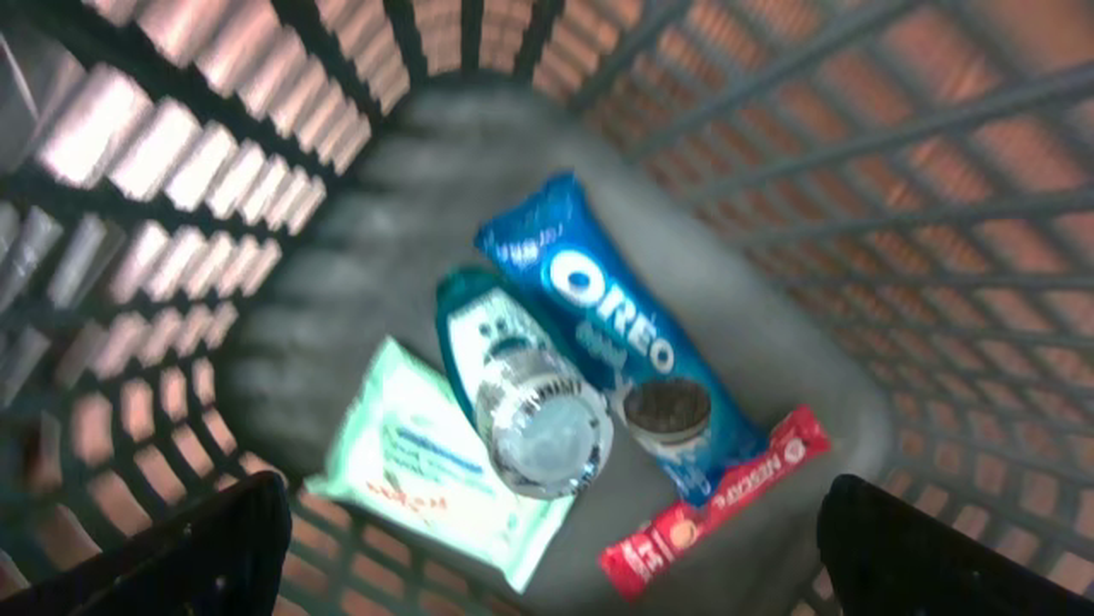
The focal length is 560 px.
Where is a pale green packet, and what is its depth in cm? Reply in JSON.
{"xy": [407, 462], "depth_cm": 27.3}
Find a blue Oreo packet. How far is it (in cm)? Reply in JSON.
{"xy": [544, 242], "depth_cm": 27.6}
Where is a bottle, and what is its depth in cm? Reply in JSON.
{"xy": [534, 408], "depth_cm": 13.3}
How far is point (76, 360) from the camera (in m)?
0.17
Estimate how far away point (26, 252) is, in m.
0.13
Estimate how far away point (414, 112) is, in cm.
27.7
